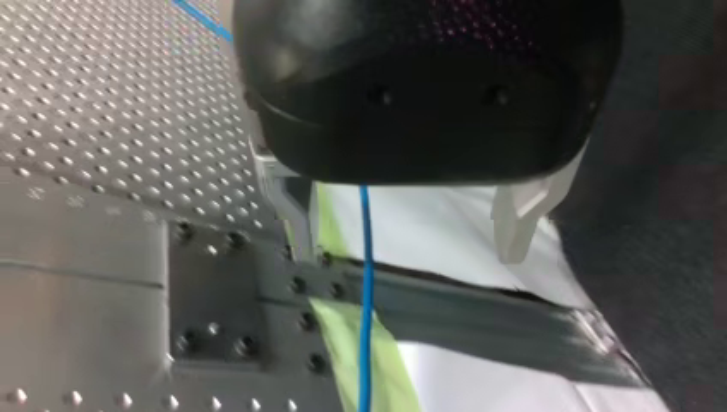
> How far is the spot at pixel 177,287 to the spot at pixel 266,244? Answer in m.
About 0.081 m.
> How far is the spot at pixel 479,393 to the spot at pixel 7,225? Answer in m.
About 0.299 m.
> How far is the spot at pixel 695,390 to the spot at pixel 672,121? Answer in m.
About 0.252 m.
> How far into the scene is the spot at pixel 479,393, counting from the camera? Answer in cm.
About 35.8 cm.
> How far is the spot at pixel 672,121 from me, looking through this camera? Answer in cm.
About 51.1 cm.
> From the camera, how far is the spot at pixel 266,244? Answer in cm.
About 35.7 cm.
